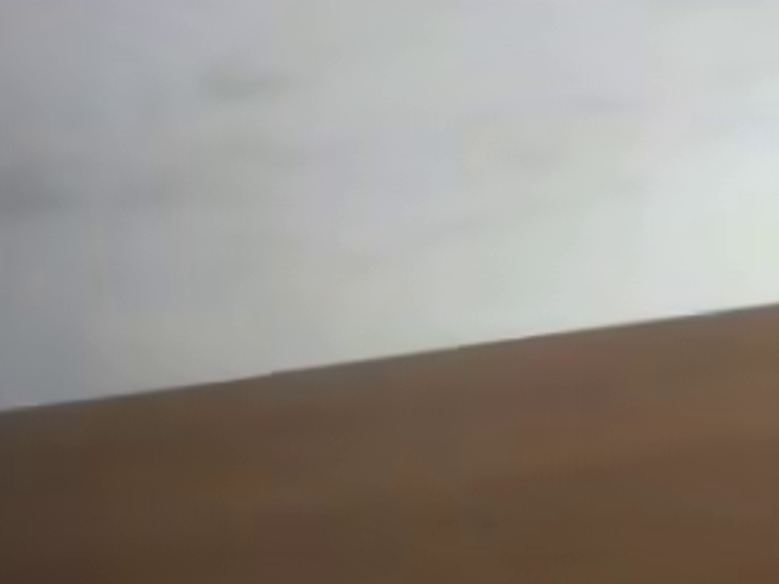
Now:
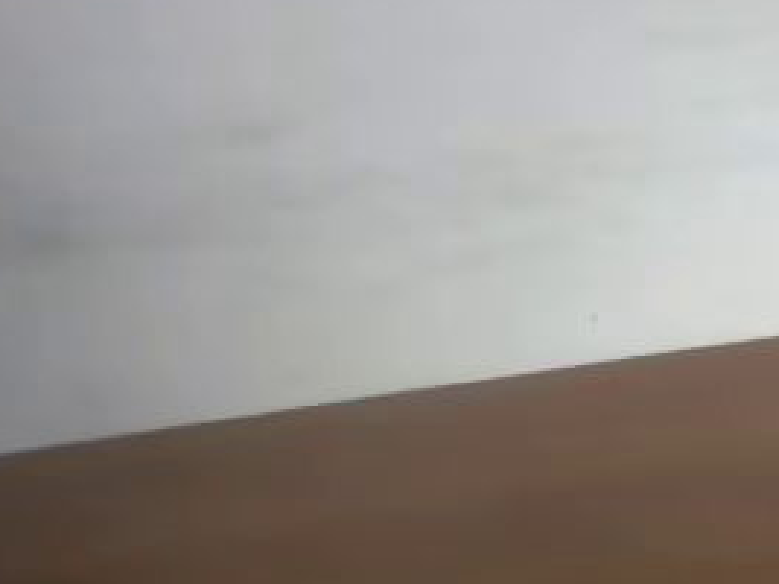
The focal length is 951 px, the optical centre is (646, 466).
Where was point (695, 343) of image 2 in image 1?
[692, 310]
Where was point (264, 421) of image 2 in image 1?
[249, 387]
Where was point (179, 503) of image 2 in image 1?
[165, 479]
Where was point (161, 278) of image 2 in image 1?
[141, 238]
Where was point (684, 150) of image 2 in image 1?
[688, 113]
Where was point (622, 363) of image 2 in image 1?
[618, 331]
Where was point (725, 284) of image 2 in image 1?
[724, 252]
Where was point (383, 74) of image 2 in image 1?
[374, 28]
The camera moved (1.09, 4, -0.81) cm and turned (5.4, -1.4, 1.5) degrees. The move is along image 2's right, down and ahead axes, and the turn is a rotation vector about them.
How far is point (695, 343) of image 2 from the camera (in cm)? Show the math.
In image 1: (692, 310)
Lens distortion: small
Without the rotation = (692, 310) rotated by (-5.4, 1.4, -1.5) degrees = (712, 399)
Shift in y = 399 - 343 = 56 px
Pixels from centre = 399 - 466 = -67 px
Depth = (focal length · move down - pixels from centre · move ahead) / shift = (951 · 4 - (-67) · (-0.81)) / 56 = (3804 - 54.27) / 56 = 3749.73 / 56 = 67.0 cm
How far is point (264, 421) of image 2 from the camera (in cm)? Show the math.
In image 1: (249, 387)
Lens distortion: small
Without the rotation = (249, 387) rotated by (-5.4, 1.4, -1.5) degrees = (276, 487)
Shift in y = 487 - 421 = 66 px
Pixels from centre = 487 - 466 = 21 px
Depth = (focal length · move down - pixels from centre · move ahead) / shift = (951 · 4 - 21 · (-0.81)) / 66 = (3804 - (-17.01)) / 66 = 3821.01 / 66 = 57.9 cm
